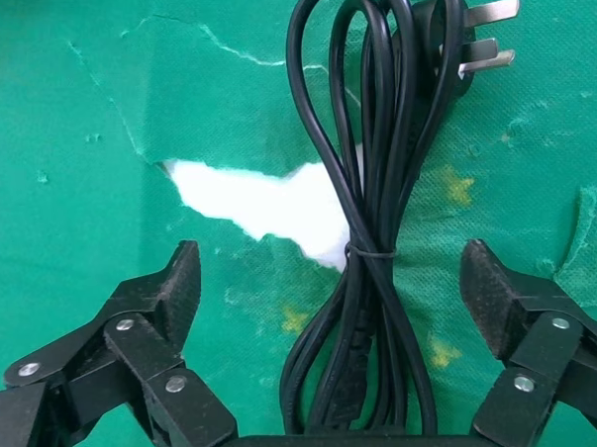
What's the z-distance of the spot at (530, 209) from the camera, in centimetres? Answer in a sentence. Answer: From the look of it, the spot at (530, 209) is 17.5 cm from the camera.
Is it the case that the spot at (209, 195) lies farther from the camera than the spot at (501, 207)? Yes or no? Answer: Yes.
At what distance from the camera does the spot at (56, 175) appear, in centimetres? Answer in a sentence. Answer: The spot at (56, 175) has a depth from the camera of 24.4 cm.
